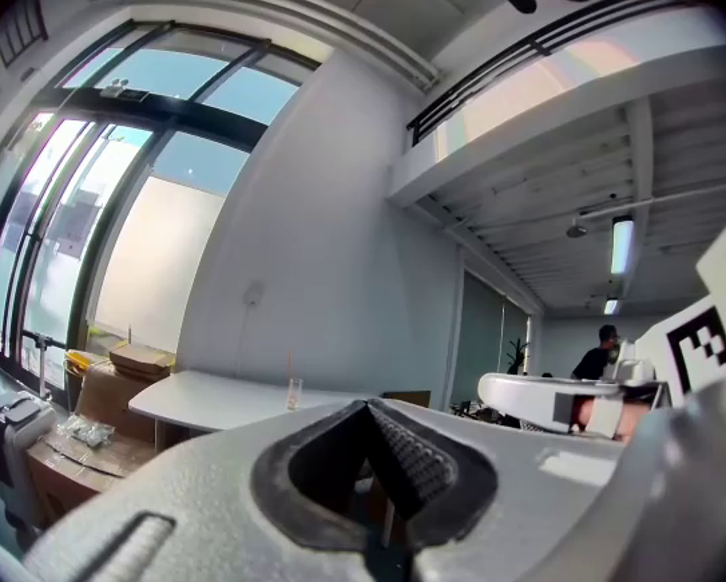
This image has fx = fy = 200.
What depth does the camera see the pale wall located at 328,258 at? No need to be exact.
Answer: Maybe 140 cm.
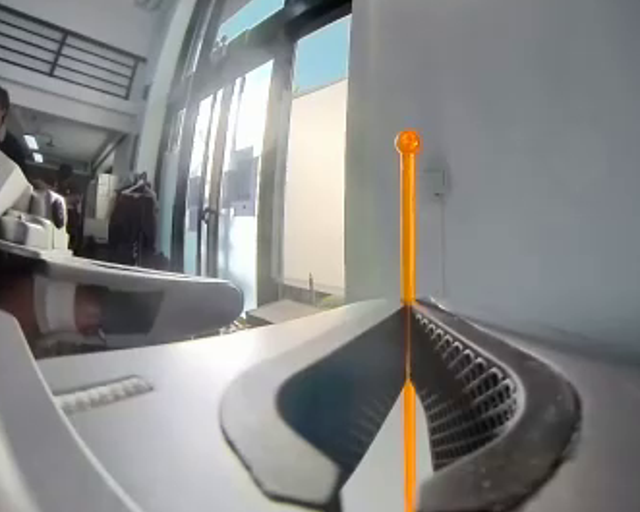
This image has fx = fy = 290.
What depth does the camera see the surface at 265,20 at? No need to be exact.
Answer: Maybe 195 cm.
